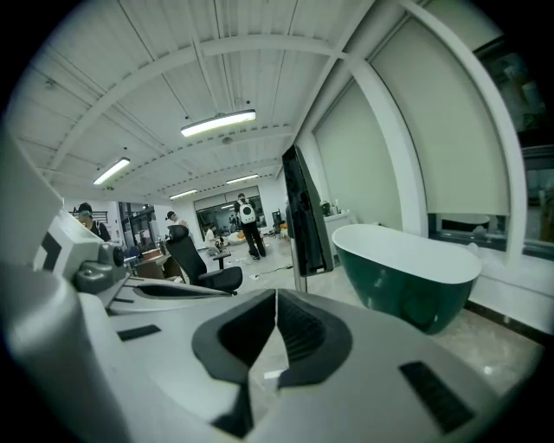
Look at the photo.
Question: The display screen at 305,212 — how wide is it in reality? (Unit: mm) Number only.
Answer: 50

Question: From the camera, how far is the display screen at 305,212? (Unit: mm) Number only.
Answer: 210

